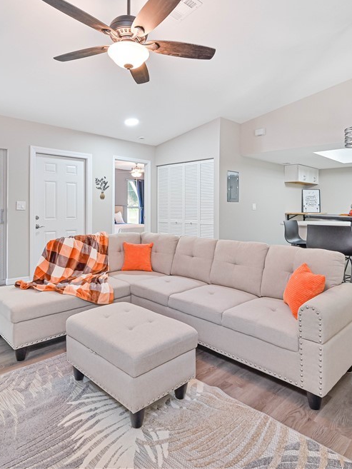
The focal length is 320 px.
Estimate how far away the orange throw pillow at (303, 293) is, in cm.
214.5
